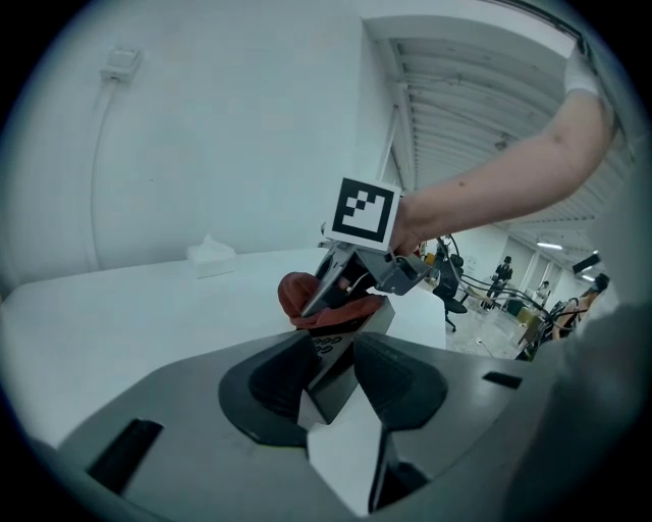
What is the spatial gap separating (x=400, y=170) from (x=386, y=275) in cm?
398.5

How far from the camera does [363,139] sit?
1.012 metres

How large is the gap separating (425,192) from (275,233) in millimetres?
643

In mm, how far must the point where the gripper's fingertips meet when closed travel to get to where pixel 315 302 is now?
78

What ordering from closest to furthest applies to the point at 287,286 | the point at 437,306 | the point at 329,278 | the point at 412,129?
the point at 329,278 < the point at 287,286 < the point at 437,306 < the point at 412,129

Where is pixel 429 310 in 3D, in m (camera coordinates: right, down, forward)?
(0.295, 0.150, 0.389)

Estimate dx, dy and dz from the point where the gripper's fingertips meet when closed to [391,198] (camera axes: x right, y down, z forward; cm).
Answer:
(5.2, -11.1, 2.3)

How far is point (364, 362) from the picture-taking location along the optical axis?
83 mm

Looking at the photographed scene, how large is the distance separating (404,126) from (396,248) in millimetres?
2544

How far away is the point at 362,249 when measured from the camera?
5.75 inches

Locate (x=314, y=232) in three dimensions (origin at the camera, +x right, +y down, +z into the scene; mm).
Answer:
(-87, -166, 964)

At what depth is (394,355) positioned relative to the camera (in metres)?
0.063

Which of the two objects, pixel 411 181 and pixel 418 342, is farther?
pixel 411 181

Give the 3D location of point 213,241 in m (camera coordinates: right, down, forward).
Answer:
(-0.271, -0.042, 0.314)

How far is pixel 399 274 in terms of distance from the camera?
0.593ft

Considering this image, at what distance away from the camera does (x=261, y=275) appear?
37.9 cm

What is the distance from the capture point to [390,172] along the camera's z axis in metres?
2.611

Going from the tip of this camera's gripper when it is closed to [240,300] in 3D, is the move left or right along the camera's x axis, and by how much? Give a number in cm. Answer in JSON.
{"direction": "left", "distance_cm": 17.9}

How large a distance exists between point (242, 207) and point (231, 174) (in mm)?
121

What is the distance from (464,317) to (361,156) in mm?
3393

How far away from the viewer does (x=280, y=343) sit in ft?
0.240

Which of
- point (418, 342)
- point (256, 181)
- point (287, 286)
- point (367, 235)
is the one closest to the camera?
point (367, 235)

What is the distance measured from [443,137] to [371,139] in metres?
1.736

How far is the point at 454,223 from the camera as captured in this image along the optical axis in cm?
15.3

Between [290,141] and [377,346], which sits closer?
[377,346]

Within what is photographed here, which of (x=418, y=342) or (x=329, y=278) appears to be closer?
(x=329, y=278)

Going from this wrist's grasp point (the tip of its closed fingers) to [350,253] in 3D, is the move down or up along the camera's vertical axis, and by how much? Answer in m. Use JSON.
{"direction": "up", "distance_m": 0.059}
